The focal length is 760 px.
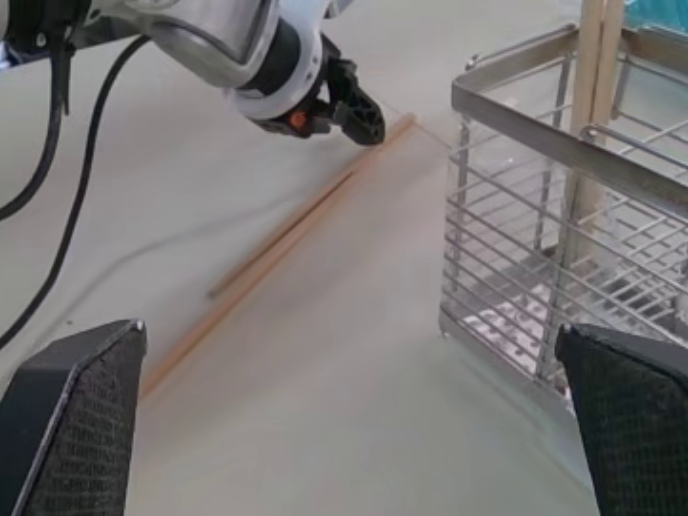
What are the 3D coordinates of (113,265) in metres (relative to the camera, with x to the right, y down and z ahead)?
(-0.140, 0.004, 0.444)

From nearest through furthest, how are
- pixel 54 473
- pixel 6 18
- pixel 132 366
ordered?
pixel 54 473 < pixel 132 366 < pixel 6 18

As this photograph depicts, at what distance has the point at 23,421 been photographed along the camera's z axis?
0.219 feet

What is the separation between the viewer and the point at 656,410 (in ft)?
0.272

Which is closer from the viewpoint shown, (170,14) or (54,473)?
(54,473)

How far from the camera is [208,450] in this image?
0.338 meters

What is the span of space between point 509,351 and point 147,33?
24.0cm

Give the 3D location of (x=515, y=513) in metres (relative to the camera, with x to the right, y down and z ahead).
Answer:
(0.069, 0.104, 0.314)

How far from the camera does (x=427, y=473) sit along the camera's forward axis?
330mm

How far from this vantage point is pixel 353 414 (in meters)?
0.356

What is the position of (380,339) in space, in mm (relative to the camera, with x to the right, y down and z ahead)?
(18, 43, 396)

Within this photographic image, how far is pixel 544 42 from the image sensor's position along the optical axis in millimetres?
326

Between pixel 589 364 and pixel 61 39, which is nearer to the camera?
pixel 589 364

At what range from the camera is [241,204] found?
1.623 ft

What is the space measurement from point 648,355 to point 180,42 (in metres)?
0.345

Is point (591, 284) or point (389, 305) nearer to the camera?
point (591, 284)

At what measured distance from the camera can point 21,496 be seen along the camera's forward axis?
0.192 ft

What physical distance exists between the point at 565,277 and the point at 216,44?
0.213 m

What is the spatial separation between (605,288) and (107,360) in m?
0.270

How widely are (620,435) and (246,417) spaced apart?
0.281 metres

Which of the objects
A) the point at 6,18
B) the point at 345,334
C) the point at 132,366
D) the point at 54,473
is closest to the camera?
the point at 54,473

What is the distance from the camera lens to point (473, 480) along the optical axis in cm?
32.6
